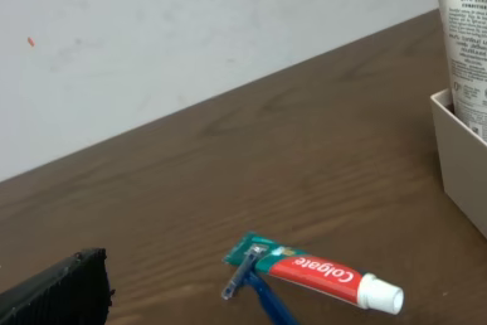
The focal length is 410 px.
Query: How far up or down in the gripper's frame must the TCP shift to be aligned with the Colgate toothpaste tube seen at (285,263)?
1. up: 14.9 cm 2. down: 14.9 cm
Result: 2
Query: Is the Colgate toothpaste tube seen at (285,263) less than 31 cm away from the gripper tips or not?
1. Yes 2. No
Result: 1
